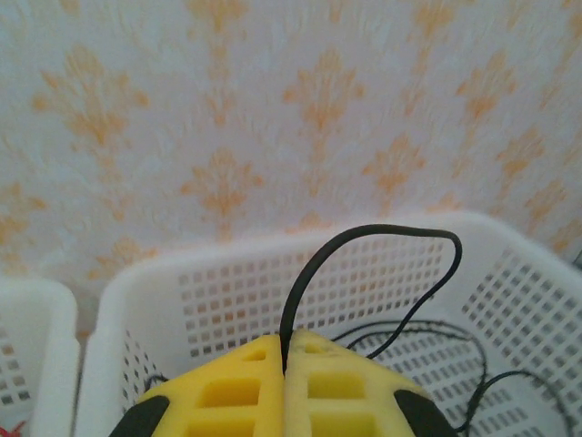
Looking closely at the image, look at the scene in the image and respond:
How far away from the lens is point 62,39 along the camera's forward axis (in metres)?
0.180

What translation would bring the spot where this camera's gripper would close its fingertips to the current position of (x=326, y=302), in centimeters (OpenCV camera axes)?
(3.6, 4.2, 23.6)

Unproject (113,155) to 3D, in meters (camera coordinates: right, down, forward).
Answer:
(-0.107, -0.040, 0.220)

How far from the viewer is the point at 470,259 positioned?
345 mm

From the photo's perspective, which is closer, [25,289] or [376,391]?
[376,391]

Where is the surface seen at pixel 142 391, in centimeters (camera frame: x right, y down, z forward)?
(-8.8, 10.4, 21.6)

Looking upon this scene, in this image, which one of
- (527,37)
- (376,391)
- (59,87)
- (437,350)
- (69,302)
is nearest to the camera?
(376,391)

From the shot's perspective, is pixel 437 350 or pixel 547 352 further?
pixel 437 350

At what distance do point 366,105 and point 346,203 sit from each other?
0.083 m

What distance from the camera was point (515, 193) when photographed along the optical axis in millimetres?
370

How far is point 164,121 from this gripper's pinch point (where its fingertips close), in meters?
0.174

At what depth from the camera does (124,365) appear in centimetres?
20.3

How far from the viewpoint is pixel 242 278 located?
28.8 centimetres

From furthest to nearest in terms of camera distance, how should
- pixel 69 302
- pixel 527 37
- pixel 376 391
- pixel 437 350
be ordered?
1. pixel 437 350
2. pixel 527 37
3. pixel 69 302
4. pixel 376 391

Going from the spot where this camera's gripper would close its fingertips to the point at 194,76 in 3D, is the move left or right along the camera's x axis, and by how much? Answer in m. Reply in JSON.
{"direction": "left", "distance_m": 0.056}

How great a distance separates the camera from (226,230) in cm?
27.9

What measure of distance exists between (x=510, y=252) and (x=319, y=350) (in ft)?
0.995

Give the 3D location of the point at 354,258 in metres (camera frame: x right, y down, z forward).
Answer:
(0.060, 0.035, 0.319)

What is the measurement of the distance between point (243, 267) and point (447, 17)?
9.05 inches

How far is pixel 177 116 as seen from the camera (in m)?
0.219

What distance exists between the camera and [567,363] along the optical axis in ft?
0.896

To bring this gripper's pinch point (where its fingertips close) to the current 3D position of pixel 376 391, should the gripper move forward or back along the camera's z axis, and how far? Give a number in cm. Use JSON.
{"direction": "back", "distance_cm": 2.9}

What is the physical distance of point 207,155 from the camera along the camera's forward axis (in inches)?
9.43

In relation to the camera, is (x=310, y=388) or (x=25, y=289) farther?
(x=25, y=289)

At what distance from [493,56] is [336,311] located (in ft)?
0.810

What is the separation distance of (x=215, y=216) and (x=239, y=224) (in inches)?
0.83

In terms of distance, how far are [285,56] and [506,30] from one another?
0.172m
